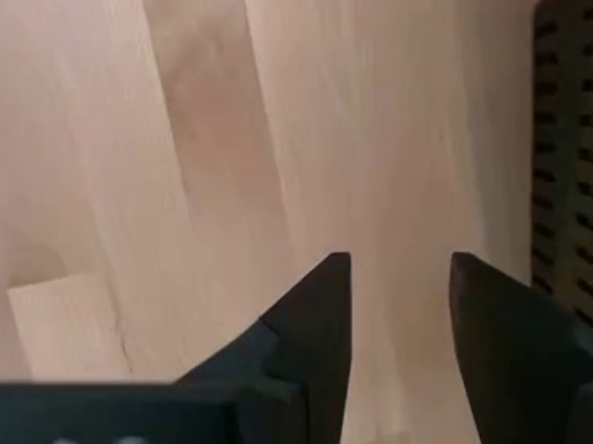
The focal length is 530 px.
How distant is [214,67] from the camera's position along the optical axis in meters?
0.264

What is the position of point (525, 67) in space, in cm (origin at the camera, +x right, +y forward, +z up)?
(13.4, 29.0, 9.0)

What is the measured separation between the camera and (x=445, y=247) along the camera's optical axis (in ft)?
0.986

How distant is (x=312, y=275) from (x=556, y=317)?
41mm

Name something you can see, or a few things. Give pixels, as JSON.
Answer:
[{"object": "black basket", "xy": [585, 150]}]

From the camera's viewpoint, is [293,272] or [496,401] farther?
[293,272]

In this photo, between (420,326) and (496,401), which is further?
(420,326)

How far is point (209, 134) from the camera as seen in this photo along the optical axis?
269mm

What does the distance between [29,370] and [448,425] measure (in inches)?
9.32

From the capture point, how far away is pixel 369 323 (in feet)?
0.987

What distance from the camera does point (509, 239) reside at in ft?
1.005

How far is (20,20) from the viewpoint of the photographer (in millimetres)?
247

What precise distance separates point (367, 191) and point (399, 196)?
19mm

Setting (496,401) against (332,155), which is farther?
(332,155)

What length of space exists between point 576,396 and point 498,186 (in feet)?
0.850

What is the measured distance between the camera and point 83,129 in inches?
10.23

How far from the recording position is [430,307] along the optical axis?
1.002 ft

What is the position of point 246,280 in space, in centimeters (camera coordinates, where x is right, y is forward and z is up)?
(-2.6, 28.5, -3.1)
